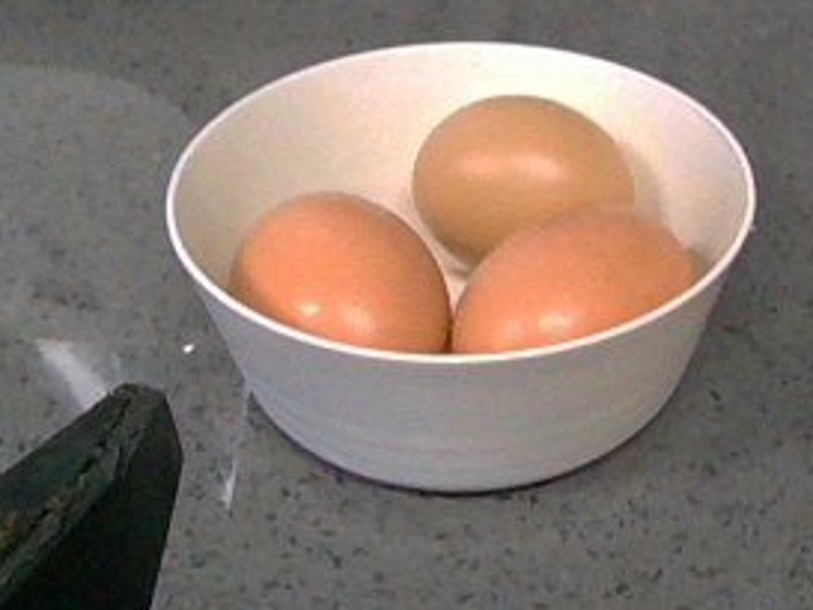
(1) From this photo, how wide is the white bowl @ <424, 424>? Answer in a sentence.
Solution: The span of the white bowl @ <424, 424> from edge to edge is 0.108 m.
